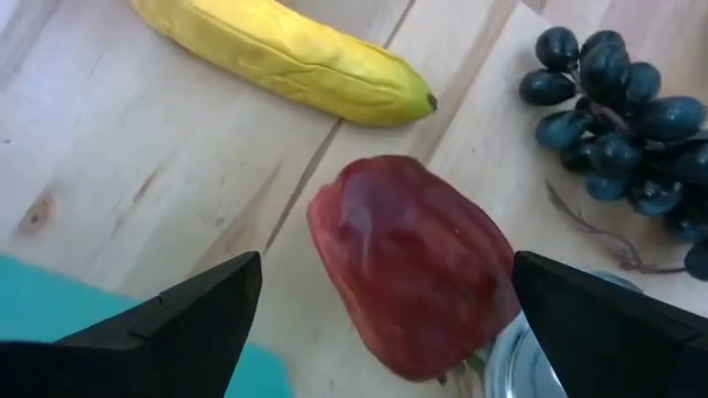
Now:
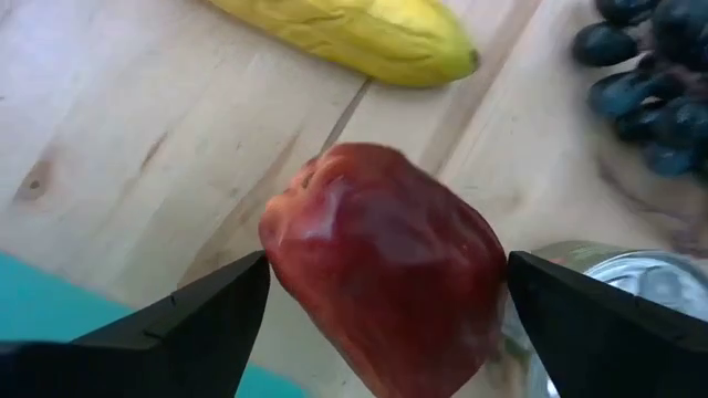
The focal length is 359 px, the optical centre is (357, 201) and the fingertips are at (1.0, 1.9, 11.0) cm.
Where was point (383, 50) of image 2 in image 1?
[350, 97]
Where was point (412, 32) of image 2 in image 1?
[374, 82]
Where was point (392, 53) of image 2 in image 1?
[358, 99]
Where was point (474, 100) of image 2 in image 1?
[437, 133]
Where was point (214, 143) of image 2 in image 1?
[201, 177]
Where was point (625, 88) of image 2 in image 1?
[566, 125]
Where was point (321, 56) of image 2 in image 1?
[297, 101]
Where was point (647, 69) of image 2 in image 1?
[582, 108]
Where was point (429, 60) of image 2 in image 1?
[391, 104]
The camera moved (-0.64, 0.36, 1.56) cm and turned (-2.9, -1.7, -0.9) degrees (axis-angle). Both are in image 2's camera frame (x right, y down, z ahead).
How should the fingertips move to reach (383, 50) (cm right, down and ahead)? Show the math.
Match in image 1: (350, 97)
Lens distortion: small
With the camera's turn undone = (350, 97) rotated by (2.9, 1.7, 0.9) degrees = (362, 77)
Shift in y = 77 - 50 = 27 px
Pixels from centre = 77 - 201 = -124 px
Depth = (focal length × move down - pixels from centre × move ahead) / shift = (359 × 0.36 - (-124) × 1.56) / 27 = (129.24 - (-193.44)) / 27 = 322.68 / 27 = 12.0 cm
Right of the camera = (x - centre x) × depth / focal length = (383 - 357) × 12.0 / 359 = 0.9 cm
Down from the camera = (y - centre y) × depth / focal length = (50 - 201) × 12.0 / 359 = -5.0 cm
Offset = (right, down, depth) - fingertips = (0.9, -5.0, 12.0) - (1.0, 1.9, 11.0) = (-0.1, -6.9, 1.0) cm
Would the fingertips close on that exact spot? no
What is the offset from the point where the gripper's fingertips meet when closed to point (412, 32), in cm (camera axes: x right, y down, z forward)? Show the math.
Match in image 1: (374, 82)
Lens distortion: small
With the camera's turn undone = (374, 82) rotated by (2.9, 1.7, 0.9) degrees = (387, 62)
Shift in y = 62 - 32 = 30 px
Pixels from centre = 62 - 201 = -139 px
Depth = (focal length × move down - pixels from centre × move ahead) / shift = (359 × 0.36 - (-139) × 1.56) / 30 = (129.24 - (-216.84)) / 30 = 346.08 / 30 = 11.5 cm
Right of the camera = (x - centre x) × depth / focal length = (412 - 357) × 11.5 / 359 = 1.8 cm
Down from the camera = (y - centre y) × depth / focal length = (32 - 201) × 11.5 / 359 = -5.4 cm
Offset = (right, down, depth) - fingertips = (1.8, -5.4, 11.5) - (1.0, 1.9, 11.0) = (0.8, -7.3, 0.5) cm
Would the fingertips close on that exact spot? no
